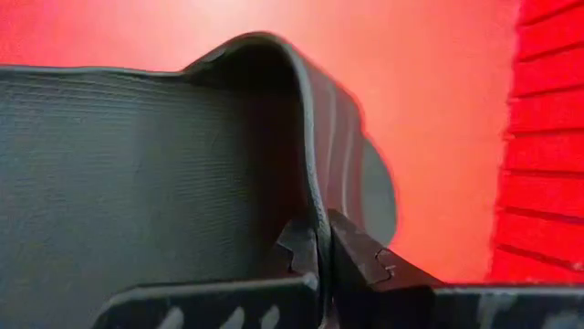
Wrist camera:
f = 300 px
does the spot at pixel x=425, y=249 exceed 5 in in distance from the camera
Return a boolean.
True
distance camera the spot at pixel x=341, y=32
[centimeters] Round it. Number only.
19
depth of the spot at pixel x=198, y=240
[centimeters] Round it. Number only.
16
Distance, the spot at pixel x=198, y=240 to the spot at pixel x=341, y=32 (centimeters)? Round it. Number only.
15
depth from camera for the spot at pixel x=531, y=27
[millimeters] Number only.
241
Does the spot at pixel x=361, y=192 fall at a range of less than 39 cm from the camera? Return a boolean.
True
